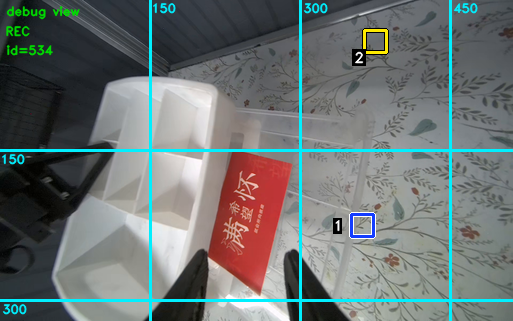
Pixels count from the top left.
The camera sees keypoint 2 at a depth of 32cm.
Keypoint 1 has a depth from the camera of 28cm.
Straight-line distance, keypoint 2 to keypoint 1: 29cm.
